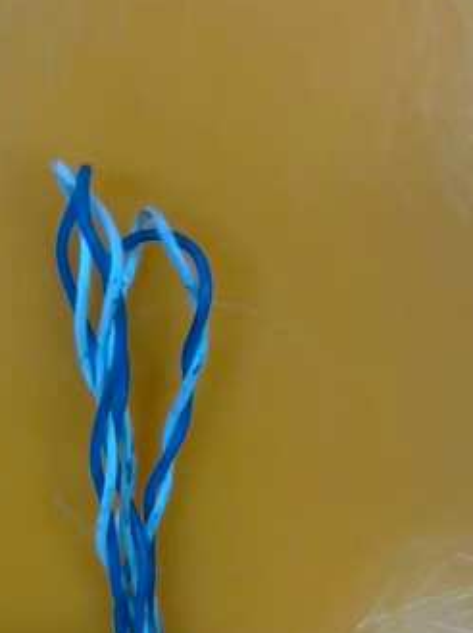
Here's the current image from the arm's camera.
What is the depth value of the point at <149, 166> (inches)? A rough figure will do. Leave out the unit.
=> 3
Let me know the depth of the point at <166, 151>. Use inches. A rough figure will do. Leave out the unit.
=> 3
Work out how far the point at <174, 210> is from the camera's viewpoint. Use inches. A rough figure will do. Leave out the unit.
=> 3
